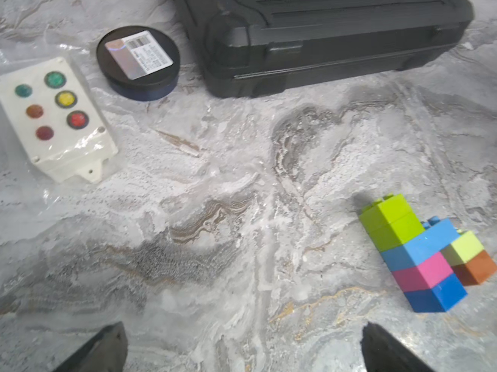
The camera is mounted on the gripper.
**Along the approach direction, how far must the gripper still advance to reach the blue brick @ (405, 256)? (Unit: millimeters) Tell me briefly.**
113 millimetres in the pointing direction.

**How far ahead along the tool axis is the pink brick @ (422, 277) from the TCP? (Unit: millimeters) Tell me briefly.**
The pink brick @ (422, 277): 99 millimetres.

**In the left-right direction, how far is the blue brick @ (405, 256) from the fingers? (Unit: millimeters) Tell me briefly.**
Maybe 140 millimetres right.

**Looking at the image, is the pink brick @ (422, 277) situated on the gripper's left or right? Tell me briefly.**
Right.

